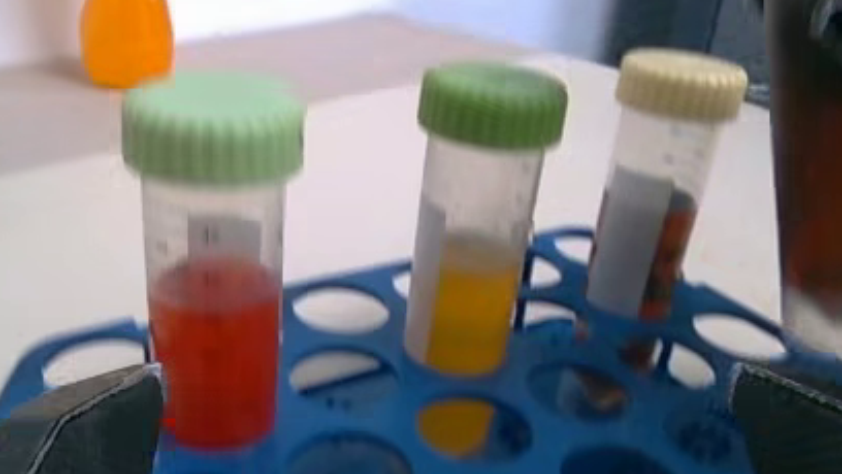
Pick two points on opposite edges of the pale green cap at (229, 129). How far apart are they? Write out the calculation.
Actual size: about 3.5 cm
Edges: (122, 129), (302, 129)
Apparent size = 302 - 122 = 180 px
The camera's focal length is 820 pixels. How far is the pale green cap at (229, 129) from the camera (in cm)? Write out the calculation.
Depth = focal length * actual size / apparent size = 820 * 3.5 / 180 = 15.9 cm
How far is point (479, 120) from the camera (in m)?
0.19
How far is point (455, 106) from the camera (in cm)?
18.7
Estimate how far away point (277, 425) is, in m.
0.20
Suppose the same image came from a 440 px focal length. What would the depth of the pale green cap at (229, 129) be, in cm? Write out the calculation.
Depth = focal length * actual size / apparent size = 440 * 3.5 / 180 = 8.6 cm
